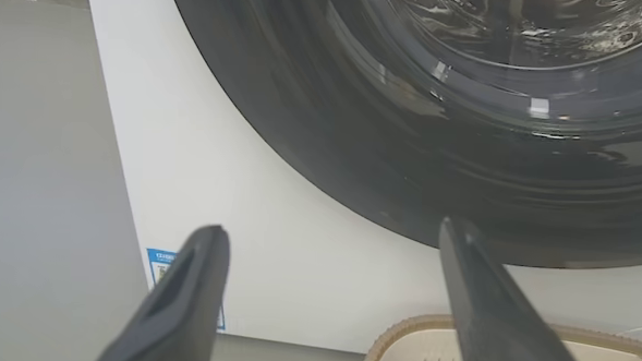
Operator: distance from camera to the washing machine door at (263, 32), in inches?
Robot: about 12.1 in
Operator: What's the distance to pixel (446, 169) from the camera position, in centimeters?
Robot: about 35.4 cm
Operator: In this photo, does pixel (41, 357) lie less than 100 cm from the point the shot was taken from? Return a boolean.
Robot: true
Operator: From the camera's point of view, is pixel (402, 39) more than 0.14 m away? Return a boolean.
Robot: true
